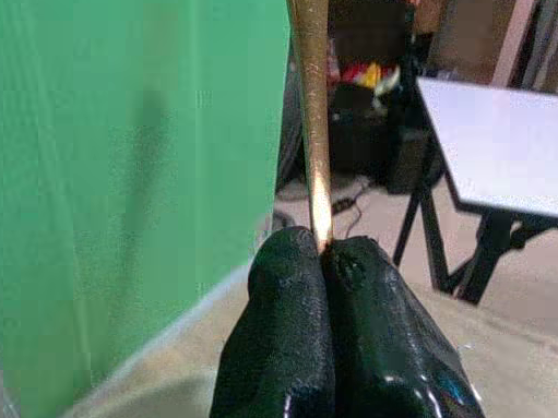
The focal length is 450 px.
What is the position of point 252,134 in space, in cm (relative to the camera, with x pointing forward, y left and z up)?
(27.5, 1.6, 4.6)

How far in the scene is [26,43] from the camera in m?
0.142

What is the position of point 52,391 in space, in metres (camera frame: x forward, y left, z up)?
(0.193, 0.098, -0.079)

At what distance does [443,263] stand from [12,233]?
27.98 inches

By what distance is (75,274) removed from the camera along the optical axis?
0.185 metres

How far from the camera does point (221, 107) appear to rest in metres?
0.238

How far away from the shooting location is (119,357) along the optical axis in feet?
0.744

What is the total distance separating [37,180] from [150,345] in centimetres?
12.5

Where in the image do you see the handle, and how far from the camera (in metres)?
(308, 115), 0.096 metres

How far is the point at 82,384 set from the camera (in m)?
0.208

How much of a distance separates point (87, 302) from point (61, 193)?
54 mm

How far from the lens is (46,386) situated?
0.189 metres

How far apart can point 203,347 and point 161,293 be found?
4.2 cm

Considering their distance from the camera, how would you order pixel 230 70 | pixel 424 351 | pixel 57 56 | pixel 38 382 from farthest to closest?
pixel 230 70
pixel 38 382
pixel 57 56
pixel 424 351

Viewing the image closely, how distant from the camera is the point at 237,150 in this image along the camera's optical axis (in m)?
0.265

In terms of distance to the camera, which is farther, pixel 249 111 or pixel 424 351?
pixel 249 111

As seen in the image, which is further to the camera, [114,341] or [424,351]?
[114,341]

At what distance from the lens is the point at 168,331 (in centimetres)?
26.1
